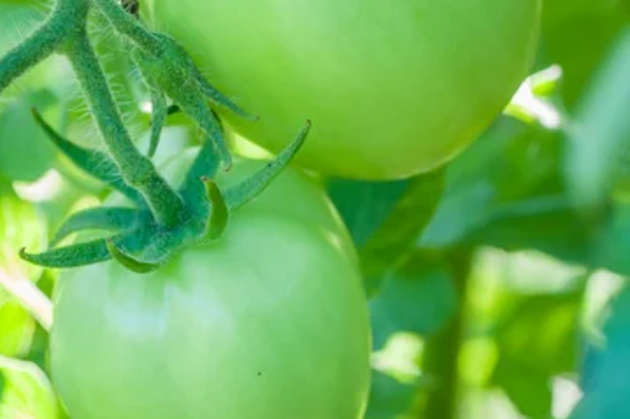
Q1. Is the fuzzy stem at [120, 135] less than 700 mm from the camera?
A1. yes

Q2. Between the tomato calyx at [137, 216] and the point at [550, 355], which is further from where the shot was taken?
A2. point at [550, 355]

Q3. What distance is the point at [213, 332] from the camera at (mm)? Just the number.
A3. 344

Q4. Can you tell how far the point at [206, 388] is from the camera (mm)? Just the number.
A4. 344

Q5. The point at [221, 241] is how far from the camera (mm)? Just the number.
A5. 353

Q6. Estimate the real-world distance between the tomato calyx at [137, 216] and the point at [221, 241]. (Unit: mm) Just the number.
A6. 15

